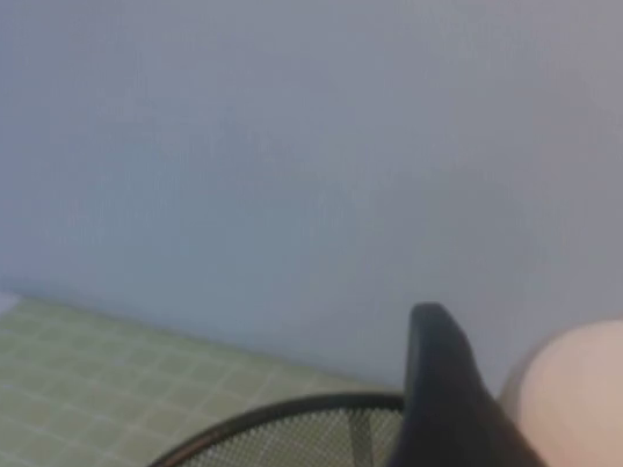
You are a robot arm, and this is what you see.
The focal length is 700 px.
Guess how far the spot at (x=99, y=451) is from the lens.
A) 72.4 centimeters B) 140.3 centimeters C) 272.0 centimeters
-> A
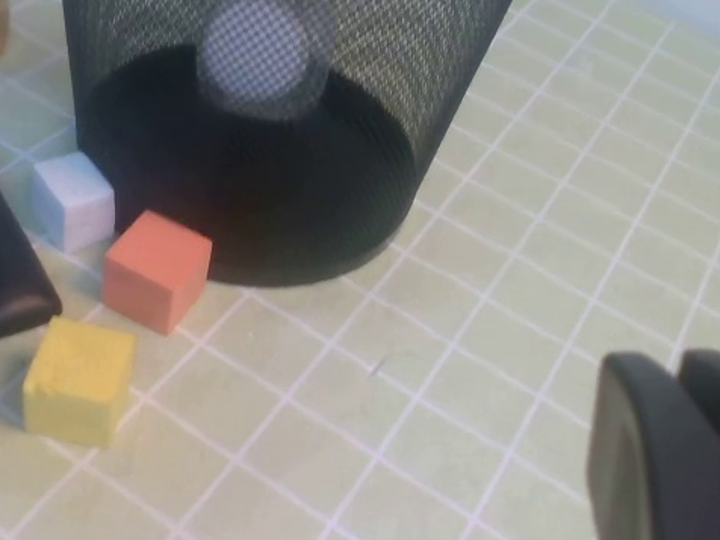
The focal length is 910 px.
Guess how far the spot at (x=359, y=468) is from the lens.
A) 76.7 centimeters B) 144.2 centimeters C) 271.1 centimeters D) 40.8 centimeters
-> D
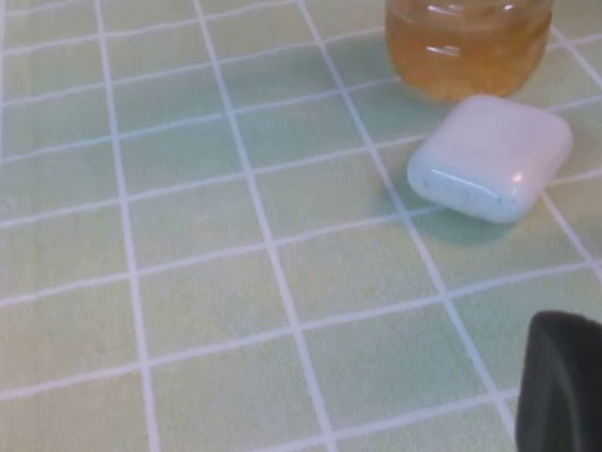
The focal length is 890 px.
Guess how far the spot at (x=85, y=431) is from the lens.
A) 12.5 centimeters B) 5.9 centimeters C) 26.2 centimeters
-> C
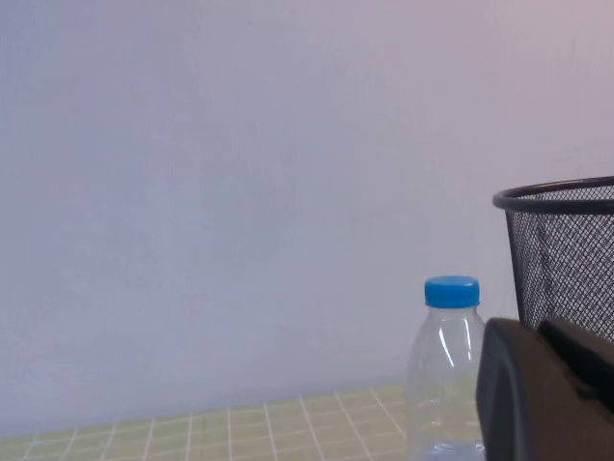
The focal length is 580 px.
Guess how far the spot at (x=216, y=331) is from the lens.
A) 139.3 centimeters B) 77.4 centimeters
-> B
